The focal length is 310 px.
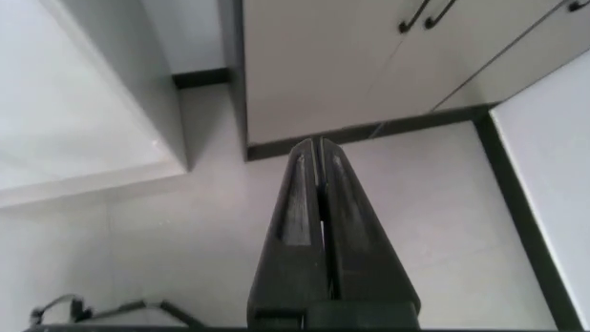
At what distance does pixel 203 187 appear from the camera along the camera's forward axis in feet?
3.022

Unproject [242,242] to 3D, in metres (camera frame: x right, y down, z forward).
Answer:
(-0.154, 0.221, 0.897)

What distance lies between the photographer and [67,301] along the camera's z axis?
2.617 ft

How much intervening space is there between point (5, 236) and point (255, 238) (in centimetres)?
64.6

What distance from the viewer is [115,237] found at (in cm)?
84.3

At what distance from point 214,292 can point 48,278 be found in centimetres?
42.0

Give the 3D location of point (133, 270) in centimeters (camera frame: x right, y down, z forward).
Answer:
(-43.4, 28.0, 82.6)

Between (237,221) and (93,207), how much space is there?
395 millimetres

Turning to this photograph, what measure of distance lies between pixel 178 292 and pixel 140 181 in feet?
1.072

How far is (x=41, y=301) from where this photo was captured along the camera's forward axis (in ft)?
2.533

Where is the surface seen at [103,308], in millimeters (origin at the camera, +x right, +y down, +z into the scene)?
(-498, 371, 800)

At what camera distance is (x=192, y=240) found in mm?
875

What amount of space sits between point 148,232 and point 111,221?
104mm

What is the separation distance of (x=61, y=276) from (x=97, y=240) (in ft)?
0.378

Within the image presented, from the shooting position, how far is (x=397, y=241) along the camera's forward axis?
1.041 meters

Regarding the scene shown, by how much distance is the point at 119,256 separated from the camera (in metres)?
0.831

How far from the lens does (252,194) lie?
94.0 cm

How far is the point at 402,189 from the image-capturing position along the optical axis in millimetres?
1091
